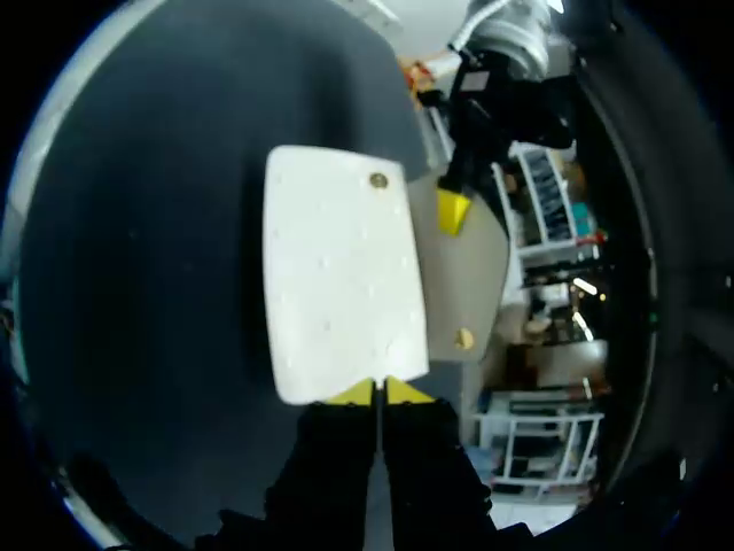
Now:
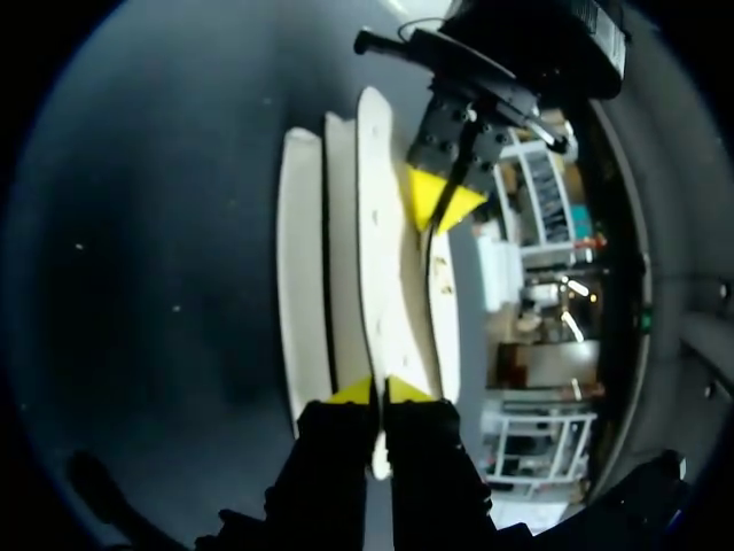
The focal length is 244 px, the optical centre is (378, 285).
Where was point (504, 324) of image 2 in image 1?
[514, 326]
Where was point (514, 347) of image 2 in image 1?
[524, 348]
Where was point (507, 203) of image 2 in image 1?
[508, 204]
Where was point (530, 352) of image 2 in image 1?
[540, 353]
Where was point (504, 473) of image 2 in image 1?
[512, 475]
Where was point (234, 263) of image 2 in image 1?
[217, 247]
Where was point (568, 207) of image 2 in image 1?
[568, 204]
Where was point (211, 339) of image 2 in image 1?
[201, 287]
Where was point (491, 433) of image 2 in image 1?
[499, 434]
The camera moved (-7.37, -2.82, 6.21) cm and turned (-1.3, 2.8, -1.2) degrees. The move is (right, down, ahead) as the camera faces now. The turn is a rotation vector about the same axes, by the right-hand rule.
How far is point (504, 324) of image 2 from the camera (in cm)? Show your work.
In image 1: (514, 326)
Lens distortion: too large to triangulate
Depth ≈ 414.6 cm
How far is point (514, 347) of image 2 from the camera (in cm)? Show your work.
In image 1: (524, 348)
Lens distortion: too large to triangulate
Depth ≈ 402.3 cm
